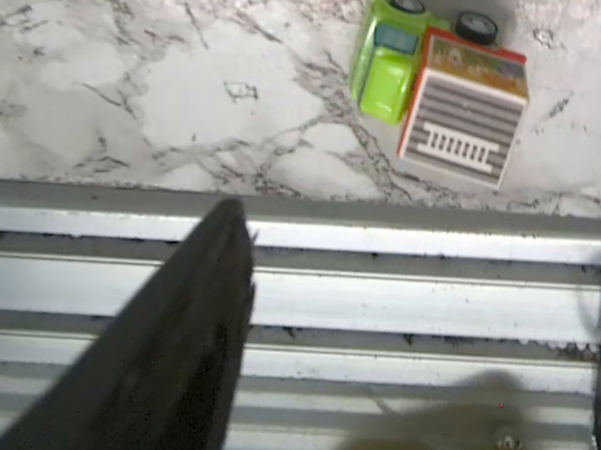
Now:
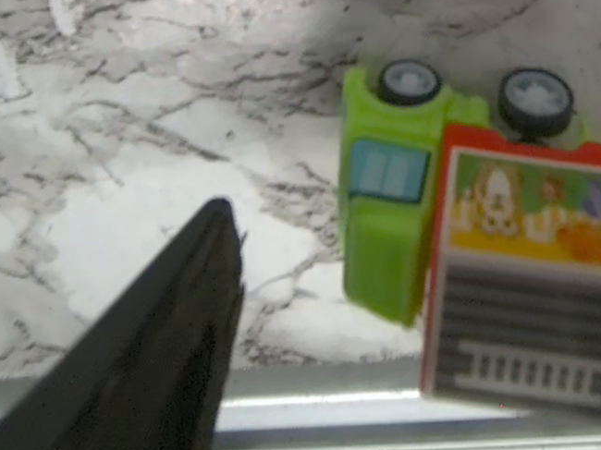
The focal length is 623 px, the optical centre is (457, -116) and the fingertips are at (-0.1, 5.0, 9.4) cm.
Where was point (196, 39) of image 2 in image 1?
out of view
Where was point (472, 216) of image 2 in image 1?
[441, 60]
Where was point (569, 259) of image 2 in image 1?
[487, 85]
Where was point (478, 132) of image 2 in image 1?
[445, 33]
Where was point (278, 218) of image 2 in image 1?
[302, 87]
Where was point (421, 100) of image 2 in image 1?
[415, 12]
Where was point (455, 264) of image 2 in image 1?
[431, 78]
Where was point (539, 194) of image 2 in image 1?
[475, 61]
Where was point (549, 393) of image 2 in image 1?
[465, 161]
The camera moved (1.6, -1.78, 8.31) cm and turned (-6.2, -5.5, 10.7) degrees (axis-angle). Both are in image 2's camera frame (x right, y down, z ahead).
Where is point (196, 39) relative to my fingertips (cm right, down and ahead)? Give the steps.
Same point in image 1: out of view, so can't triangulate
Depth by eye ≈ 11.4 cm
Right of the camera = (x - centre x) * depth / focal length = (196 - 457) * 11.4 / 623 = -4.8 cm
Down from the camera = (y - centre y) * depth / focal length = (39 - (-116)) * 11.4 / 623 = 2.8 cm
From the fingertips = (right, down, depth) - fingertips = (-4.8, 2.8, 11.4) - (-0.1, 5.0, 9.4) = (-4.7, -2.2, 2.0) cm
Between the fingers? no
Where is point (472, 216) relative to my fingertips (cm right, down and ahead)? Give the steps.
Same point in image 1: (441, 60)
Lens distortion: small
With the camera's turn undone = (441, 60) rotated by (6.2, 5.5, -10.7) degrees = (526, -16)
Disparity in y = -16 - 216 = -232 px
Pixels from centre = -16 - (-116) = 100 px
Depth = (focal length * move down - pixels from centre * move ahead) / disparity = (623 * (-1.78) - 100 * 8.31) / (-232) = (-1108.94 - 831) / (-232) = -1939.94 / (-232) = 8.4 cm
Right of the camera ≈ 0.2 cm
Down from the camera ≈ 4.2 cm
From the fingertips = (right, down, depth) - fingertips = (0.2, 4.2, 8.4) - (-0.1, 5.0, 9.4) = (0.3, -0.8, -1.0) cm
Between the fingers? maybe
